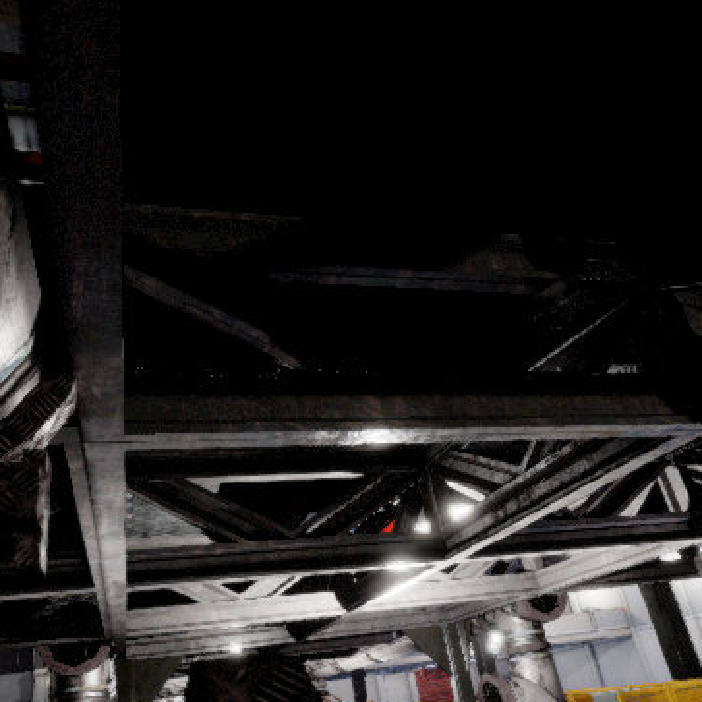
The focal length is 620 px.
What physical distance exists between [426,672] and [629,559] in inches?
1576

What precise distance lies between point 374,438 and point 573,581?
4664mm

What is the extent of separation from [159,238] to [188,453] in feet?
6.53

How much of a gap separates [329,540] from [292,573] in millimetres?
303

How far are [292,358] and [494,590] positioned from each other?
4945mm

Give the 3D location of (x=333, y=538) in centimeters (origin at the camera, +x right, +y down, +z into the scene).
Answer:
(-11, 113, 365)

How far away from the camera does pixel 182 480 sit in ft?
11.6

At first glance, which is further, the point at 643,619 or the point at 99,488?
the point at 643,619

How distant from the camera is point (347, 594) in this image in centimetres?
547

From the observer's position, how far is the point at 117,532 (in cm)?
227

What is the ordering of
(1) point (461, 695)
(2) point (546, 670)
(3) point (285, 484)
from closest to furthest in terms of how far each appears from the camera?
(3) point (285, 484) < (2) point (546, 670) < (1) point (461, 695)

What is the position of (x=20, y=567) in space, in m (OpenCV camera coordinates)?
(-0.37, 0.24, 0.66)

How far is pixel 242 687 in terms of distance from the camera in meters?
0.51

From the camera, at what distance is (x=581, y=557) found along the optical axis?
5.59 meters

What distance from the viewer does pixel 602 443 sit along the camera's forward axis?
269 centimetres

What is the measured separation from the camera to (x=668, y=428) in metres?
2.20

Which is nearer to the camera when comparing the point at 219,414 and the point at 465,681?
the point at 219,414

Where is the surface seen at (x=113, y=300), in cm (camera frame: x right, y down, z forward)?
(-43, -9, 108)

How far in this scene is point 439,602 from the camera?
5714 mm

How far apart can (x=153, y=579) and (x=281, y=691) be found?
3.04 metres

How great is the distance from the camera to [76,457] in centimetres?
162

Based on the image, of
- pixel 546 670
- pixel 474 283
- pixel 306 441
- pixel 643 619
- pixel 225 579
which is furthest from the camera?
pixel 643 619

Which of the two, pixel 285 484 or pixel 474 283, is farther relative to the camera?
pixel 285 484
